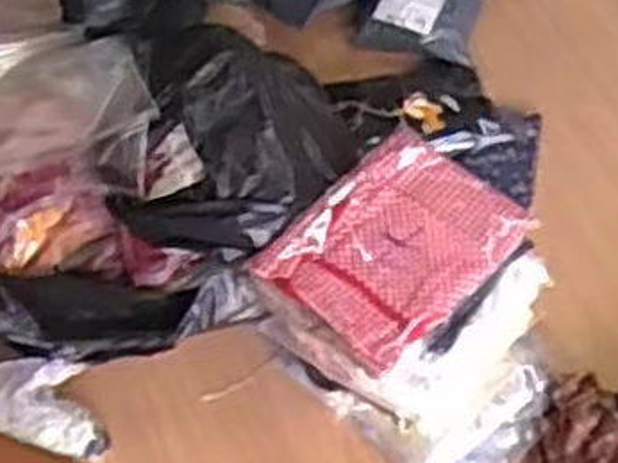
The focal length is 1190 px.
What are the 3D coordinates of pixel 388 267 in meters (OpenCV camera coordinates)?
(0.098, 0.044, 1.471)

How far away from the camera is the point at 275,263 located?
146.8 cm

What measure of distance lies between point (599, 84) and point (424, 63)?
283 millimetres

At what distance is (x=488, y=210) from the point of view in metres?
1.539

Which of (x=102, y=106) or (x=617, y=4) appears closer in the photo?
(x=102, y=106)

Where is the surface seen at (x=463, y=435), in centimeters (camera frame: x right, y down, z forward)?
(20.4, 26.8, 155.6)

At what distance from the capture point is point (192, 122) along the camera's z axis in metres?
1.528

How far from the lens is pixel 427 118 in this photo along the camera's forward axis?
1.822 meters

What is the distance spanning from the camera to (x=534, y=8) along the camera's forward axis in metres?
1.954

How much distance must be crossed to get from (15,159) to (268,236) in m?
0.343

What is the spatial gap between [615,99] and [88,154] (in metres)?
0.873

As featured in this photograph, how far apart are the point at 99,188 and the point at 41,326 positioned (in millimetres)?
194

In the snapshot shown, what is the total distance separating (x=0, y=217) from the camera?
1.553 metres

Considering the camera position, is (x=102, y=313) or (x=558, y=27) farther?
(x=558, y=27)

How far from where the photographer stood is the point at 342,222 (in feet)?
4.944

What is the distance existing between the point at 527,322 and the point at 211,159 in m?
0.477

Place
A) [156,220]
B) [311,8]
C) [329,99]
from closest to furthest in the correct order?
[156,220] < [329,99] < [311,8]

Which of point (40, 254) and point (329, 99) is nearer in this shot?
point (40, 254)

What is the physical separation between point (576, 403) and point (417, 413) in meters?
0.223

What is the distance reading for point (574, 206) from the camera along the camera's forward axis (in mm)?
1904

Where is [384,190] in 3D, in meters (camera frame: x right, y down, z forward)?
(0.098, -0.053, 1.541)

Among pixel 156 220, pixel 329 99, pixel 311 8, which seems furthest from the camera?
pixel 311 8

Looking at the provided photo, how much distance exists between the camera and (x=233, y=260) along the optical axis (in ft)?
4.971
